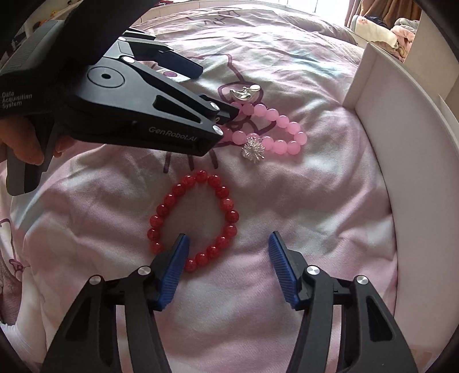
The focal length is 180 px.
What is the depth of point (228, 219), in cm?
12.1
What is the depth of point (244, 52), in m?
0.180
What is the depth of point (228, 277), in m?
0.107
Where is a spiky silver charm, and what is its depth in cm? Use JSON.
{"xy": [254, 149], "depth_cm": 13.7}
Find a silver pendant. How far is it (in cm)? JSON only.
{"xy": [246, 93], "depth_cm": 15.2}
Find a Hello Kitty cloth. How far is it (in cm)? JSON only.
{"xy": [228, 319], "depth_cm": 9.3}
